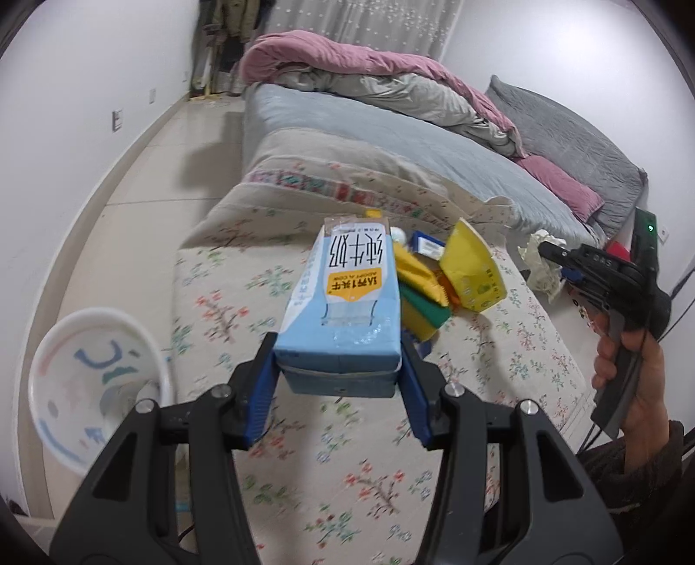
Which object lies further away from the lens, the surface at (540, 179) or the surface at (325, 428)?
the surface at (540, 179)
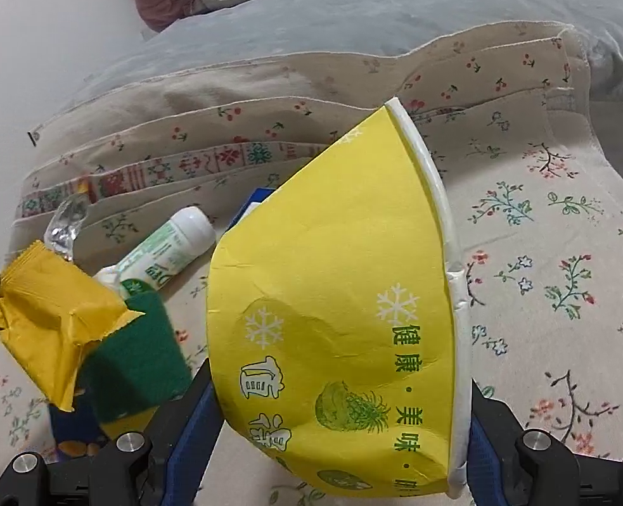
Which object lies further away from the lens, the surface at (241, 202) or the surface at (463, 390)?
the surface at (241, 202)
